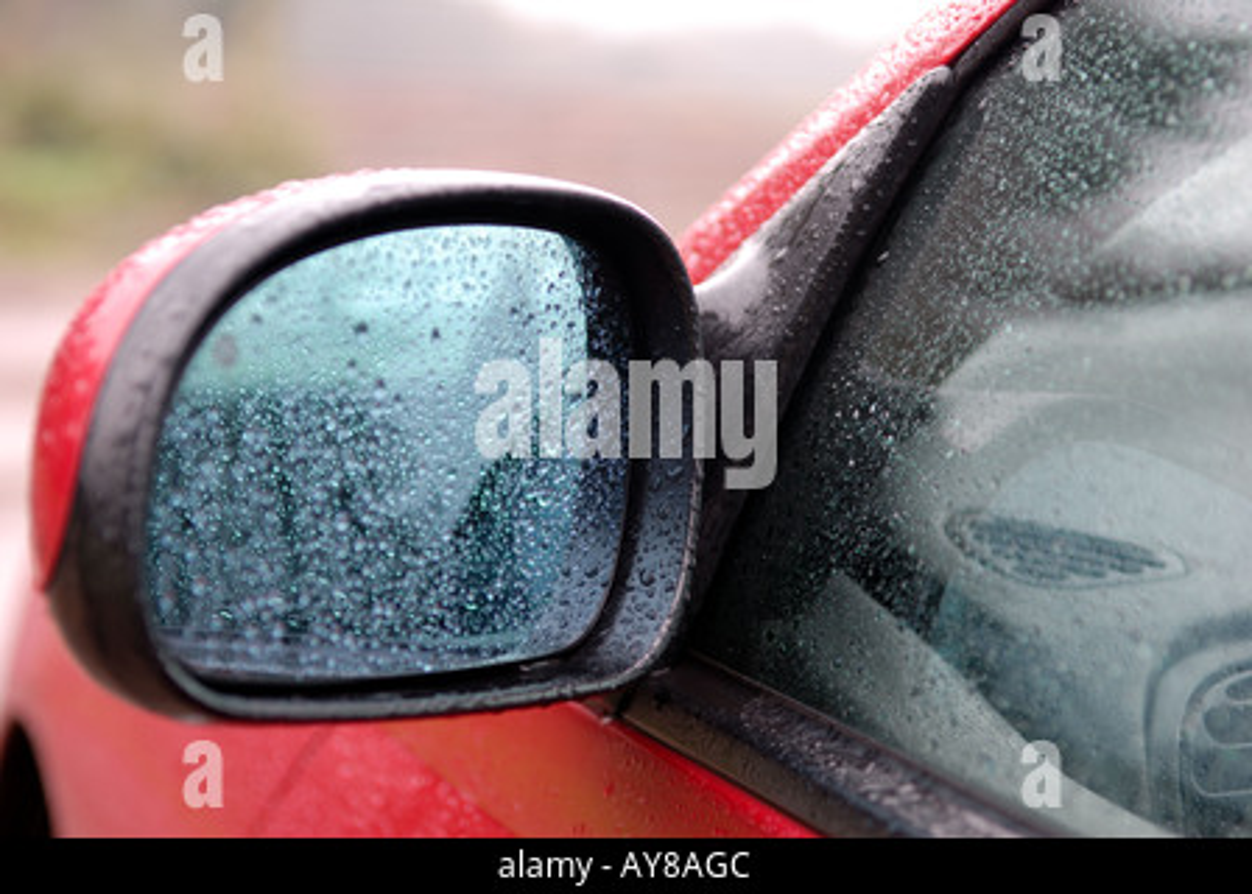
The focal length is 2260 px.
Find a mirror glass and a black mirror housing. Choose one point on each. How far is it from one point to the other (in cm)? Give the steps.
Mirror glass: at (392, 462), depth ≈ 73.3 cm
Black mirror housing: at (188, 322), depth ≈ 63.4 cm
Difference across the image ≈ 6.2 cm
Depth difference = 73.3 − 63.4 = 9.9 cm
Total distance = √(difference across the image² + depth difference²) = √(6.2² + 9.9²) = 11.7 cm
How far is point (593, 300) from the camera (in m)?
0.77
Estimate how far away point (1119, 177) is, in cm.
71.6
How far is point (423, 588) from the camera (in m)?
0.73
